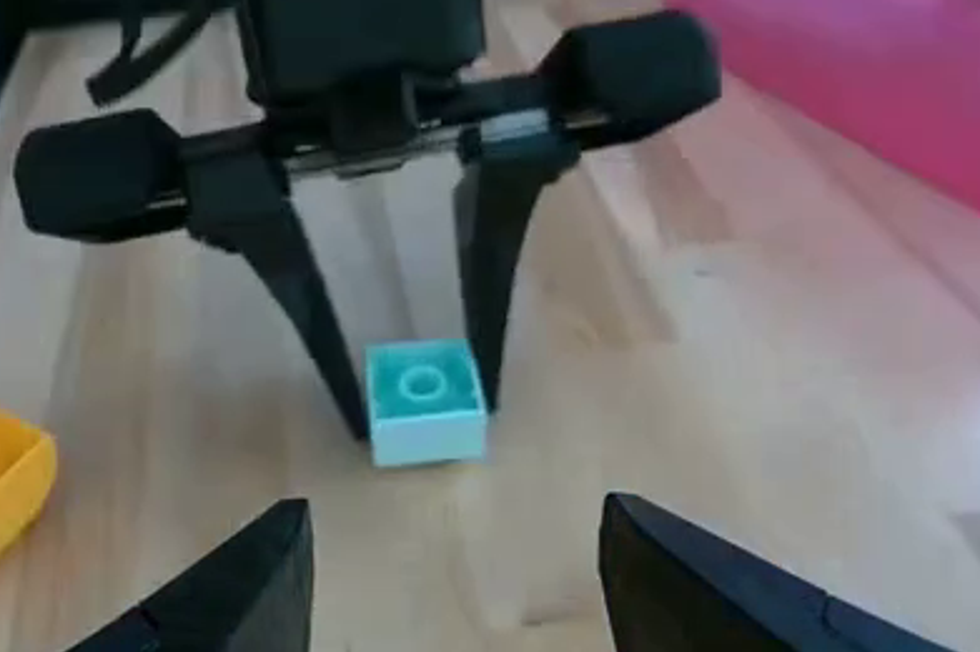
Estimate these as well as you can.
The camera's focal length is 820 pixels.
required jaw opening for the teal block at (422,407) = 0.032 meters
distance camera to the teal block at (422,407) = 0.228 meters
